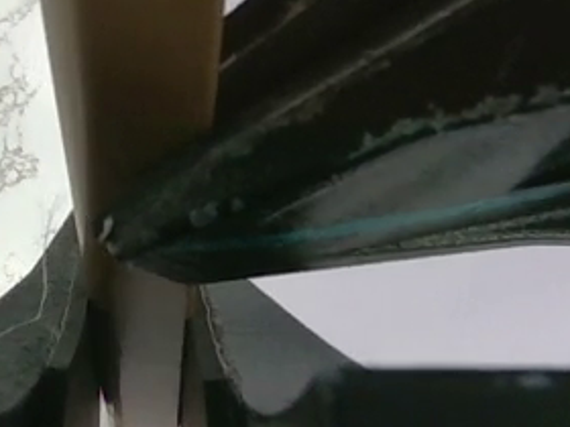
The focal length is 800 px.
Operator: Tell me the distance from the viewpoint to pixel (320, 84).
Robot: 2.5 in
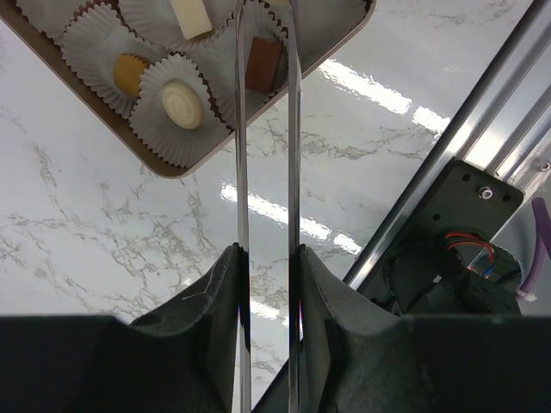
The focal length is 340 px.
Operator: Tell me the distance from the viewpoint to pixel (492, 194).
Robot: 11.0 in
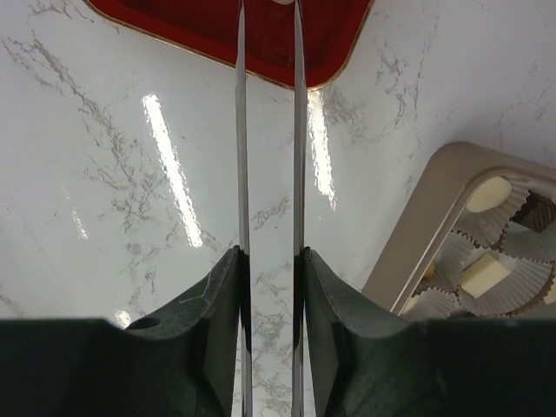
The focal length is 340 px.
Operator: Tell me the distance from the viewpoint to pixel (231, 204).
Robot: 10.7 in
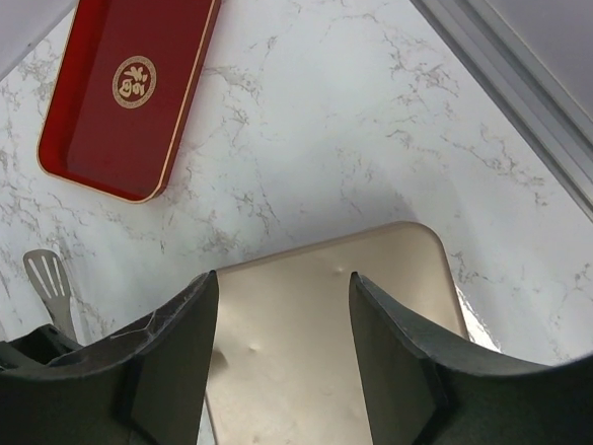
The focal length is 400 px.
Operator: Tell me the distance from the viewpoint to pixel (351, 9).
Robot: 13.8 in
